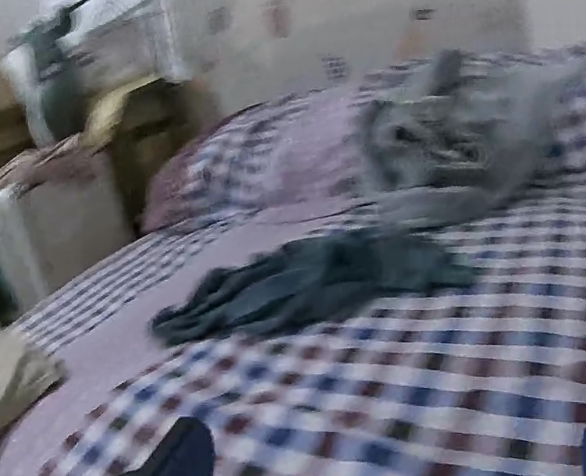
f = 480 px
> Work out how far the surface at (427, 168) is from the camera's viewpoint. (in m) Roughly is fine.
~0.78 meters
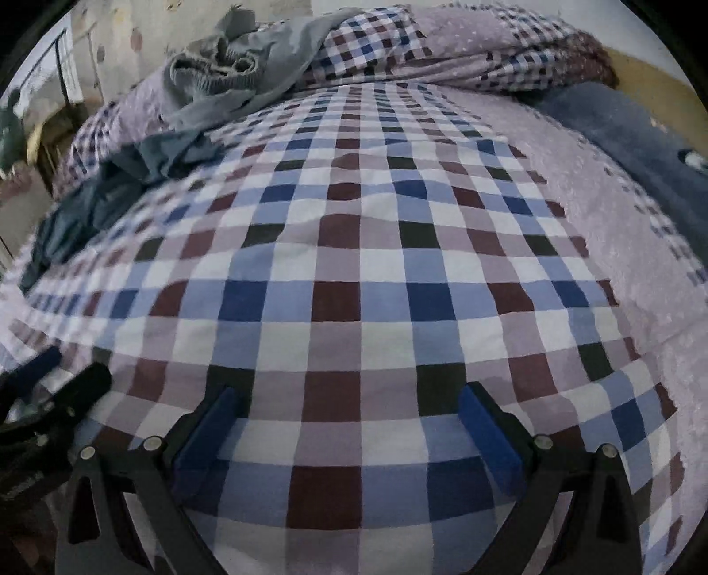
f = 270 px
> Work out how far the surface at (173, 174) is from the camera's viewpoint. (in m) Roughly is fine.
~0.25 meters
